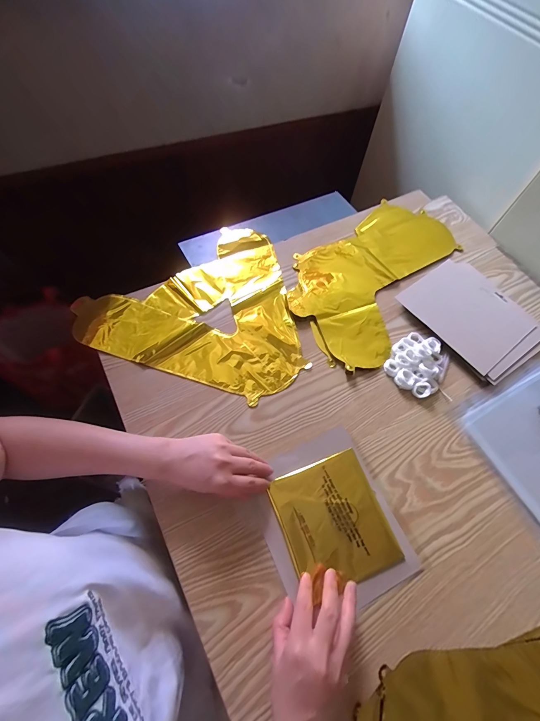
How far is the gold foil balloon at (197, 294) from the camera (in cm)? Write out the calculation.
Endpoints: (77, 340), (273, 245)
Actual size ≈ 38.2 cm
Size in the image = sqrt((273 - 77)^2 + (340 - 245)^2) = 218 px
Focal length ≈ 310 px
Distance = focal length * actual size / size in the image = 310 * 38.2 / 218 = 54.3 cm
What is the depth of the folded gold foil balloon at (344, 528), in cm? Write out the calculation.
Endpoints: (305, 467), (359, 582)
Actual size ≈ 16.4 cm
Size in the image = sqrt((359 - 305)^2 + (582 - 467)^2) = 127 px
Distance = focal length * actual size / size in the image = 310 * 16.4 / 127 = 40.0 cm
